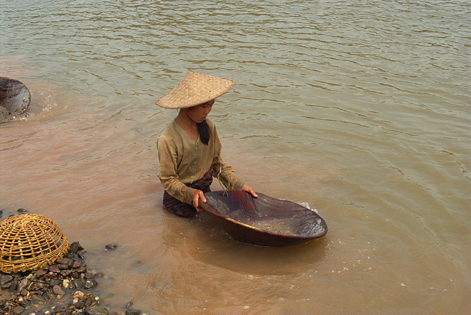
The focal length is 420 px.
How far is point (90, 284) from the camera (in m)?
3.02
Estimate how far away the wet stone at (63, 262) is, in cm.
313.1
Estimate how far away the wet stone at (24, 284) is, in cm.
289.8
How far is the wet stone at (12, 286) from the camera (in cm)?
288.1
